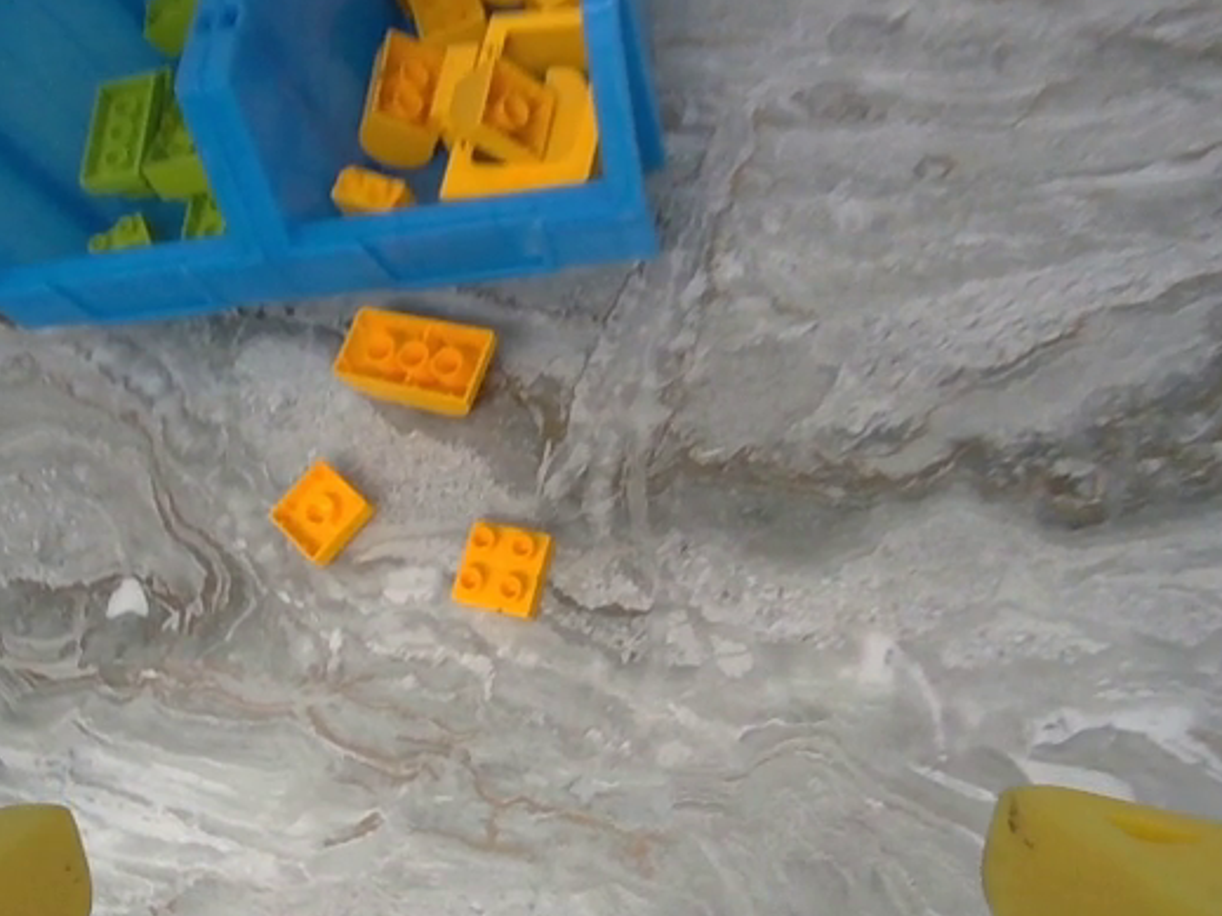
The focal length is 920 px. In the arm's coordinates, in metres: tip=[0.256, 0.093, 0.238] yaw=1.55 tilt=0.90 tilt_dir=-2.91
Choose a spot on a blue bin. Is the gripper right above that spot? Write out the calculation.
Blue bin: at (295, 1)
Going straight down, the gripper lands at: (748, 878)
Gap right in the image ≈ -0.135 m
Gap up in the image ≈ 0.331 m
Image right, in the arm's axes = (cos(yaw), sin(yaw)) = (cos(1.55), sin(1.55)) = (0.021, 1.000)
Image up, in the arm's axes = (-sin(yaw), cos(yaw)) = (-1.000, 0.021)
Move = gap right × image right + gap up × image up = -0.135 × (0.021, 1.000) + 0.331 × (-1.000, 0.021) = (-0.334, -0.128) m
New position = tip + move = (0.256, 0.093) + (-0.334, -0.128) = (-0.078, -0.035) m
Length of the move = √((-0.334)² + (-0.128)²) = 0.358 m
Lined up (within 0.02 m)? 0.358 ≥ 0.02, so no
